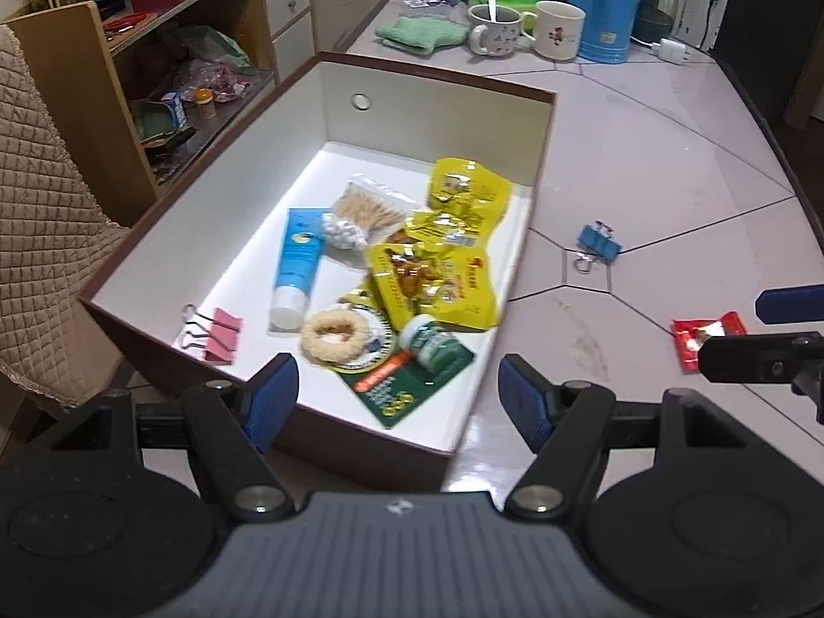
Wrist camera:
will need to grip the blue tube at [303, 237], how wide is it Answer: My estimate is 3.3 centimeters.
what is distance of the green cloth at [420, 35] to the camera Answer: The camera is 71.1 centimeters from the green cloth at [420, 35].
